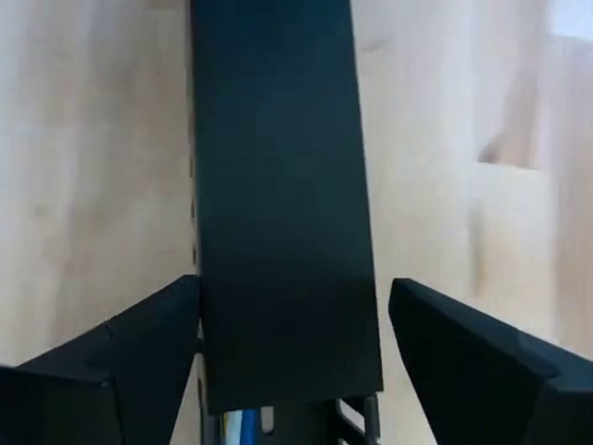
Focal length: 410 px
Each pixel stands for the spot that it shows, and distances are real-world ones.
The distance separating the point at (440, 92) and the point at (206, 231) is roughly 6 inches.
From the lens, the flat black strip near (282, 223) is about 4 inches away.
Compared with the point at (44, 277), the point at (485, 159) is farther from the lens by 2 inches.
Depth-wise, of the point at (299, 143) and the point at (440, 92), the nearer is the point at (299, 143).
The point at (225, 150) has a depth from the camera of 4 inches.
Given the point at (380, 292) and the point at (206, 231), the farther one from the lens is the point at (380, 292).
